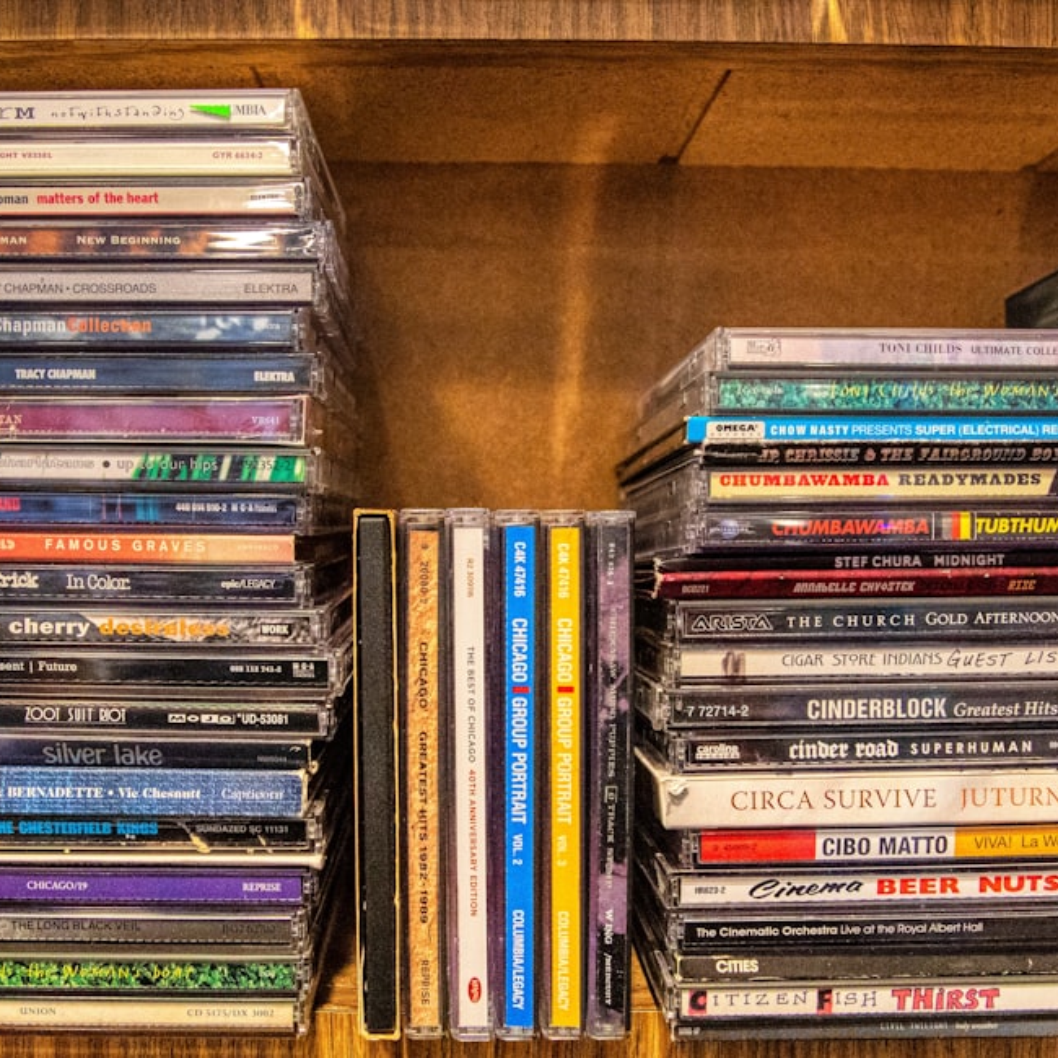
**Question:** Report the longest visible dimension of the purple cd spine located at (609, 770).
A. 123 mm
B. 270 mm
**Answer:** A. 123 mm

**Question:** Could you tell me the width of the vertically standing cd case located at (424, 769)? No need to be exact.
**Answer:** 8 mm.

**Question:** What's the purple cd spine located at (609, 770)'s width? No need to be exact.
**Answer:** 9 mm.

